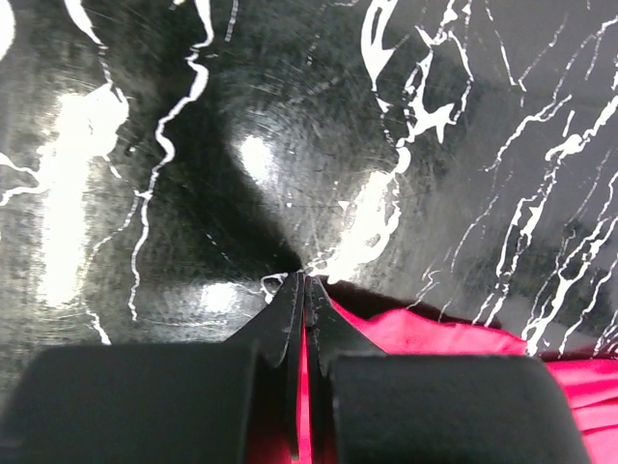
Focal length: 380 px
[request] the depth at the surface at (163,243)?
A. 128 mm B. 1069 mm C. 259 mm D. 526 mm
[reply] A. 128 mm
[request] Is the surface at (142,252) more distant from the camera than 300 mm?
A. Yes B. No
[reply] B. No
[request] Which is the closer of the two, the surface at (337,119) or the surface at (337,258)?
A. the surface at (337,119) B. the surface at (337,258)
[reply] A. the surface at (337,119)
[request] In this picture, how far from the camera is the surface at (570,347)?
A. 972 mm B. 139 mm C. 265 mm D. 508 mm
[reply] C. 265 mm
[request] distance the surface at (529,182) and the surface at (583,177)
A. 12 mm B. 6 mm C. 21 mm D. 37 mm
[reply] D. 37 mm
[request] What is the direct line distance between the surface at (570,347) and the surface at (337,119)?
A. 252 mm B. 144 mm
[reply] A. 252 mm
